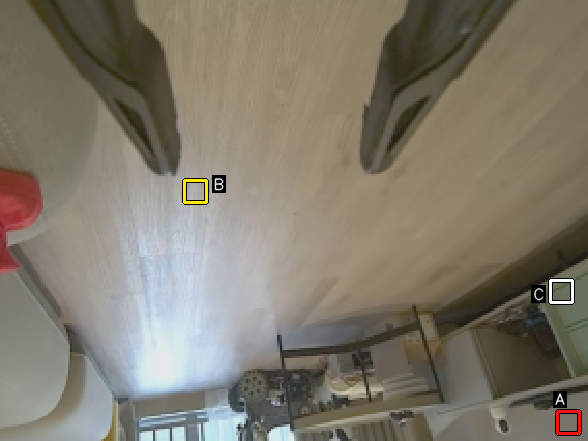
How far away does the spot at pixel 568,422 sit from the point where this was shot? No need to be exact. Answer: 2.1 metres
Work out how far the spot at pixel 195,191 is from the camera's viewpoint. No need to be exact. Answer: 1.1 metres
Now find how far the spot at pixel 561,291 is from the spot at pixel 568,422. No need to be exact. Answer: 0.9 metres
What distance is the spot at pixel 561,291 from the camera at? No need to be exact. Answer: 1.7 metres
